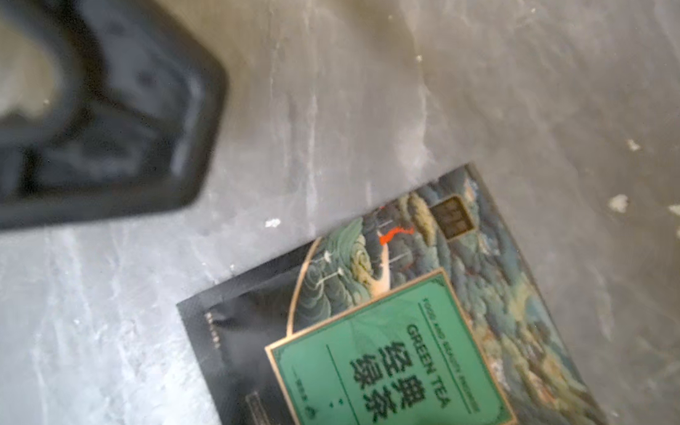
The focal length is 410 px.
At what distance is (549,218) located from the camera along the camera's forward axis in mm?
121

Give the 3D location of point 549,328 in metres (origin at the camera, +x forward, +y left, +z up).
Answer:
(0.116, -0.052, -0.028)

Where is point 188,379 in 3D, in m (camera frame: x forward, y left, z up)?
(0.117, 0.045, -0.046)

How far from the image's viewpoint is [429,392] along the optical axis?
0.373 ft

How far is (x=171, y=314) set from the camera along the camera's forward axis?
0.394 ft

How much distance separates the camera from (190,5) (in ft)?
0.456

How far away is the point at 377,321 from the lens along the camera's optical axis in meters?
0.118

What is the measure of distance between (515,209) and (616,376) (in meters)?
0.044

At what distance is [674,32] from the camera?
129 millimetres

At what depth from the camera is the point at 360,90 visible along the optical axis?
130 mm

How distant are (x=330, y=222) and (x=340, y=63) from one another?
0.047 metres

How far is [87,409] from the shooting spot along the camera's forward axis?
11.6 cm

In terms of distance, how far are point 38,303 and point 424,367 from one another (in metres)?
0.122

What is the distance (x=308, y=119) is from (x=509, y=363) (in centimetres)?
8.4

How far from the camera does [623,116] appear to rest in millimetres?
125

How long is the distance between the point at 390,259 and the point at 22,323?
0.120 metres

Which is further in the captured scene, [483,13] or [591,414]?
[483,13]

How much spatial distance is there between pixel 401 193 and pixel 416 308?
30 millimetres

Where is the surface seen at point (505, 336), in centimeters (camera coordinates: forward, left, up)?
(11.6, -4.2, -3.0)
